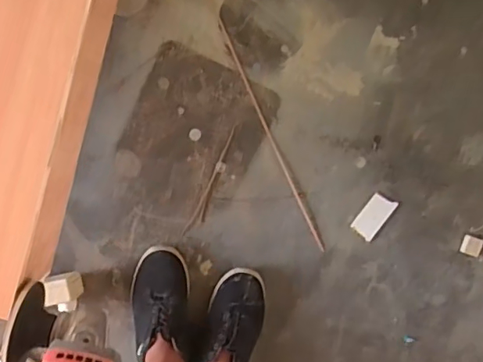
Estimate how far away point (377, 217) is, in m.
0.98
